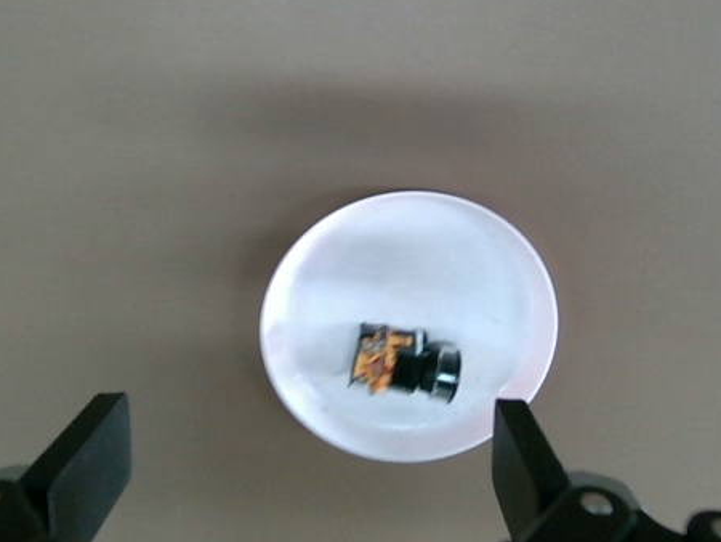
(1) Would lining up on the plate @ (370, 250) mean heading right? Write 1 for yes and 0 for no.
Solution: 1
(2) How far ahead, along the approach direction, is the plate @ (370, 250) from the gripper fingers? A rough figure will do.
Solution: 9 in.
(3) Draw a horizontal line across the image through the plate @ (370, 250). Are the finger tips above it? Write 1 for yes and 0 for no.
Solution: 0.
